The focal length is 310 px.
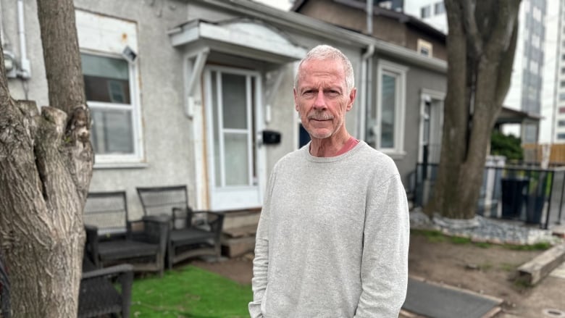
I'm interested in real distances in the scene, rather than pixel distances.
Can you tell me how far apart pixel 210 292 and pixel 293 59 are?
3.67 m

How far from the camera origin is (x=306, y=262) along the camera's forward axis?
1.08 meters

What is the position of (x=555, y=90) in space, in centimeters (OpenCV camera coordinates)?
(3921, -976, 4438)

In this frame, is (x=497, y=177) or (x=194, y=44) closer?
(x=194, y=44)

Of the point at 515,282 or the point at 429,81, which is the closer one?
the point at 515,282

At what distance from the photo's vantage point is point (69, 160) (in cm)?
186

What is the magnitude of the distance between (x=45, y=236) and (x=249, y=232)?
3210 mm

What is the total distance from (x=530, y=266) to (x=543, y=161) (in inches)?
244

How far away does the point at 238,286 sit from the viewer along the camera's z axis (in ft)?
11.4

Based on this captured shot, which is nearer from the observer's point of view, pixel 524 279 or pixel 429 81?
pixel 524 279

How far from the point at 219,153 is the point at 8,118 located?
3.62 meters

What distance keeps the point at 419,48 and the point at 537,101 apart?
145 feet

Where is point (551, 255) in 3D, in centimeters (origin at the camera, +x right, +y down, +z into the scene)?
(350, 125, 402)

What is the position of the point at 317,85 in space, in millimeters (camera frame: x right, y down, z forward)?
(118, -246, 1041)

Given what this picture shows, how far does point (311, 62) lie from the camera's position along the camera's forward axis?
1.06 m

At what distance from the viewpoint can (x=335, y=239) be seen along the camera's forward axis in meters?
1.03

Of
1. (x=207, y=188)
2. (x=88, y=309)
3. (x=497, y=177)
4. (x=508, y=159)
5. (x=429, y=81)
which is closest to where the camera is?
(x=88, y=309)

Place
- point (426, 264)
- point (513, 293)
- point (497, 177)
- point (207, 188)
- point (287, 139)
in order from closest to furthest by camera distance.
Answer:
point (513, 293), point (426, 264), point (207, 188), point (287, 139), point (497, 177)

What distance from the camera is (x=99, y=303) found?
2.39 meters

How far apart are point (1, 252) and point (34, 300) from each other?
309 mm

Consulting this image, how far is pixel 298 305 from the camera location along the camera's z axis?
3.63 feet

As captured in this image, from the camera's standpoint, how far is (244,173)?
5.32 m

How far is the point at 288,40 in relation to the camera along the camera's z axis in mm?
4875
